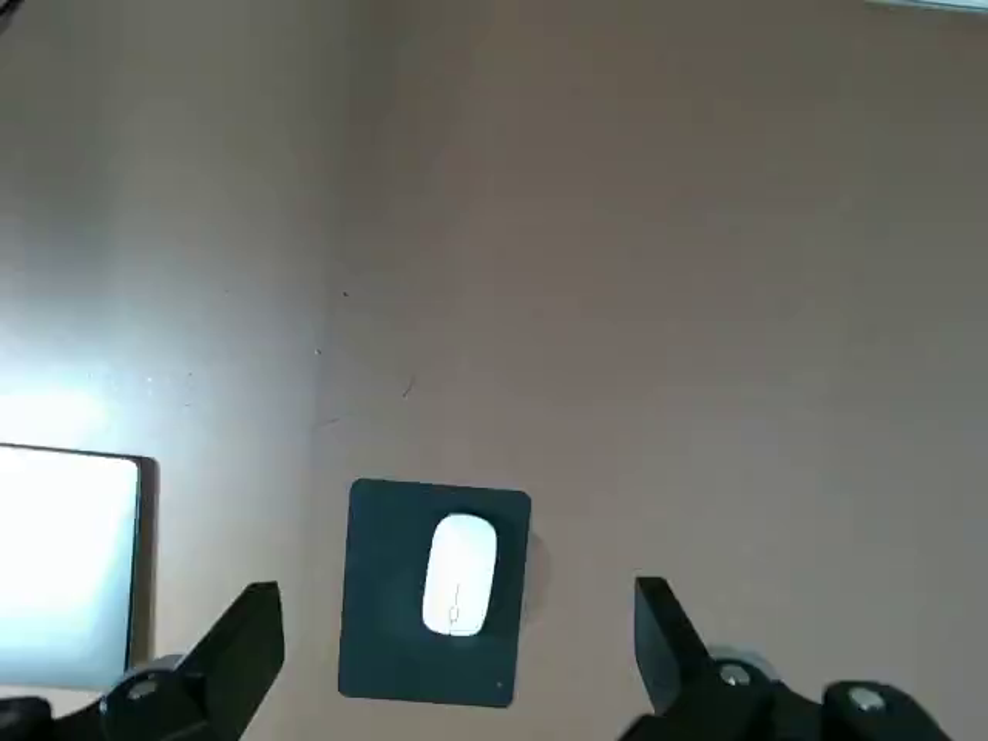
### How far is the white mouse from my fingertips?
0.37 m, roughly.

